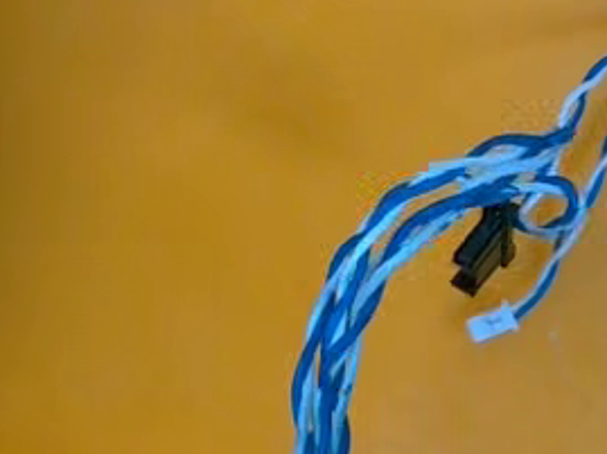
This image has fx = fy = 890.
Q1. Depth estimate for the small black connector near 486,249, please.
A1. Roughly 16.2 cm from the viewpoint.

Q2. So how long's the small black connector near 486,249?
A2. 1.9 cm end to end.

